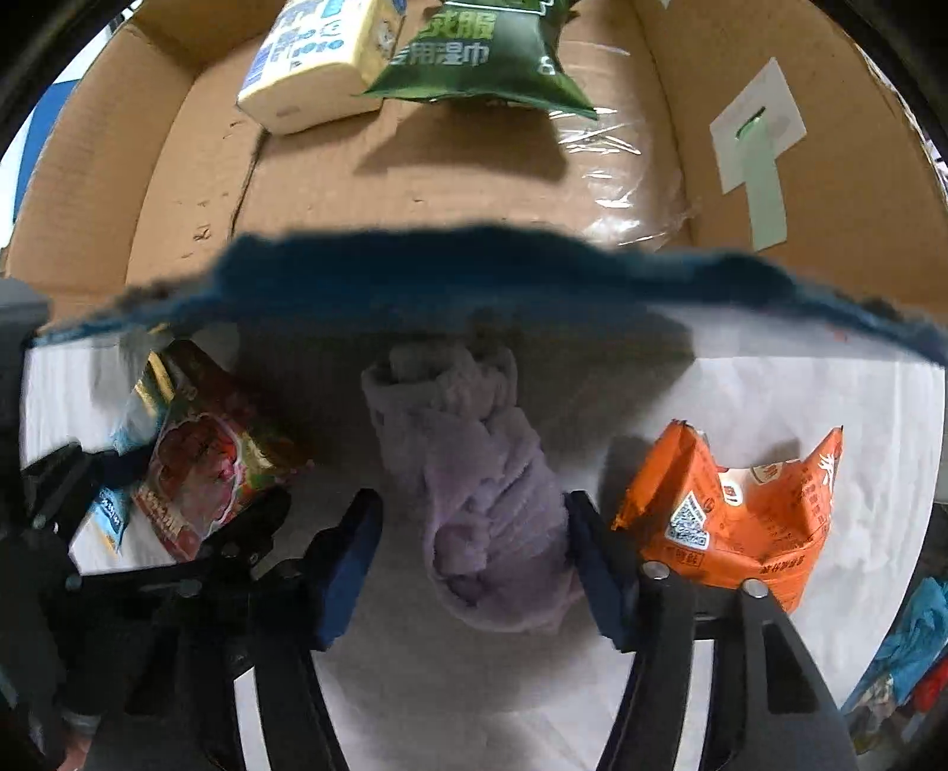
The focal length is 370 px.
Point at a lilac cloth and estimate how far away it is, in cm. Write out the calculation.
Position in the image: (462, 451)
Endpoints: (418, 509), (545, 463)
Size in pixels = sqrt((545 - 418)^2 + (509 - 463)^2) = 135 px
Actual size ≈ 4.0 cm
Distance from the camera = focal length * actual size / size in pixels = 370 * 4.0 / 135 = 11.0 cm
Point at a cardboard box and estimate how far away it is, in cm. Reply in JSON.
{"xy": [498, 164], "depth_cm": 12.3}
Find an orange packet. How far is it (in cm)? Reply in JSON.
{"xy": [718, 525], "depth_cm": 9.7}
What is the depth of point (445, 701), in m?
0.133
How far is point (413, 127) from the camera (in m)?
0.126
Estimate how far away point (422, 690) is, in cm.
13.4
